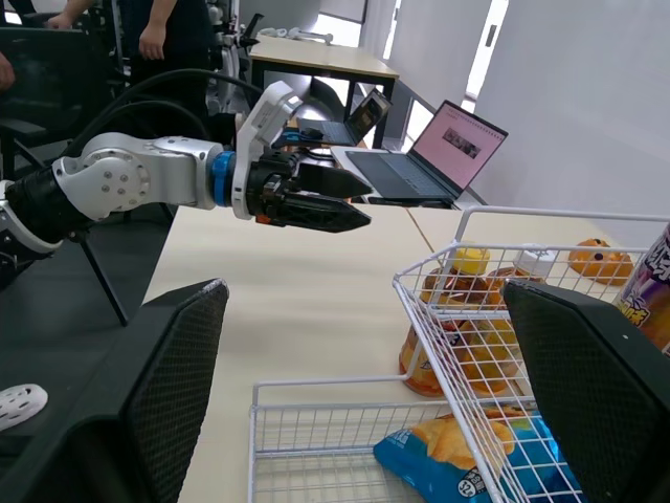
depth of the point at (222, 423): 0.345 m.
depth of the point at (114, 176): 0.330 m.
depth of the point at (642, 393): 0.060 m.
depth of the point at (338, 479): 0.316 m.
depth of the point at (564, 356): 0.078 m.
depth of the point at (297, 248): 0.576 m.
